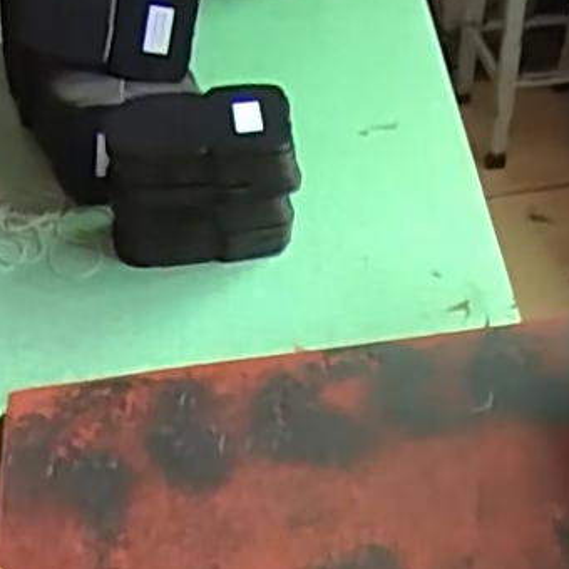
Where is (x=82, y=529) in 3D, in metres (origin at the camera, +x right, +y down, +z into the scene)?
(-0.113, 0.139, 0.552)

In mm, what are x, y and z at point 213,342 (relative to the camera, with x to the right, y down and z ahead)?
(-55, 46, 760)

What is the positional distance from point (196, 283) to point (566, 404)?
337 mm

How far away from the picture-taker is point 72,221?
33.48 inches

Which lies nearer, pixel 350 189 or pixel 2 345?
pixel 2 345

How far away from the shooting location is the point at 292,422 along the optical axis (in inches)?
23.88

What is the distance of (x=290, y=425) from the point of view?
1.986 ft

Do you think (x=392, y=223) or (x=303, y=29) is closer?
(x=392, y=223)

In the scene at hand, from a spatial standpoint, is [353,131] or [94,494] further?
[353,131]

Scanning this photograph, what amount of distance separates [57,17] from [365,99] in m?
0.32

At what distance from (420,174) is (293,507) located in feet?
1.48

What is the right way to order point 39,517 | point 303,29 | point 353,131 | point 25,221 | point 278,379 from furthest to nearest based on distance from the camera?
1. point 303,29
2. point 353,131
3. point 25,221
4. point 278,379
5. point 39,517

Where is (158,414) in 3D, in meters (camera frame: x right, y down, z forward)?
(-0.079, 0.082, 0.610)

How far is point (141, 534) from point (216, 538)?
0.138ft

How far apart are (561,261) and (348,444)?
141.1 centimetres

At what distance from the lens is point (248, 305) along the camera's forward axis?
2.587 feet

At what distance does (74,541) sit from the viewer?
54.7 cm

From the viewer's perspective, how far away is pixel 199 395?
2.033 ft

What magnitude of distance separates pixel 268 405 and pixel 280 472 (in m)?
0.05

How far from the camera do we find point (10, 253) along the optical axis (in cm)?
83.1

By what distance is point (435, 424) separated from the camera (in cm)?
60.1

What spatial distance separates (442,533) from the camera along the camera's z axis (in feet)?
1.77

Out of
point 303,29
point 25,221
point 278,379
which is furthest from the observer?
point 303,29
